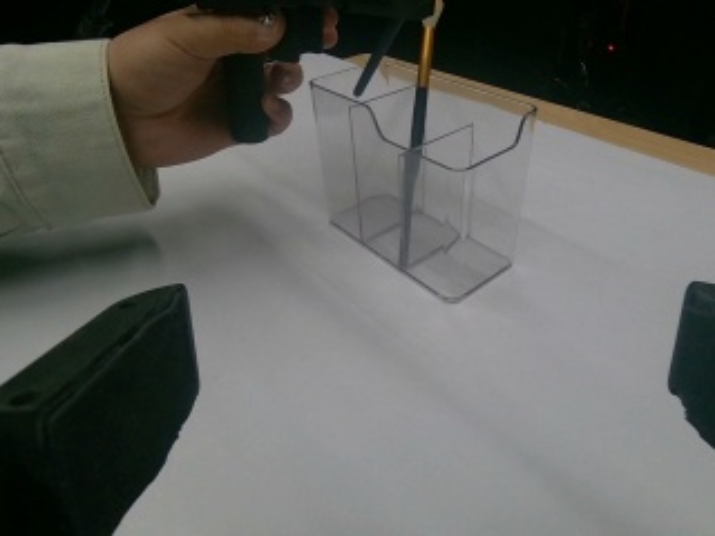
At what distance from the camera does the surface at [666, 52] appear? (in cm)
155.9

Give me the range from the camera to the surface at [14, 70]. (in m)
0.275

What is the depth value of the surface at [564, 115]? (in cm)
53.2

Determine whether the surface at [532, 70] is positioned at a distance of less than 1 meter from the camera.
No

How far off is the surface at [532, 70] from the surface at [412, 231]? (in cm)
157.6

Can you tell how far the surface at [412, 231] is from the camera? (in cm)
27.7

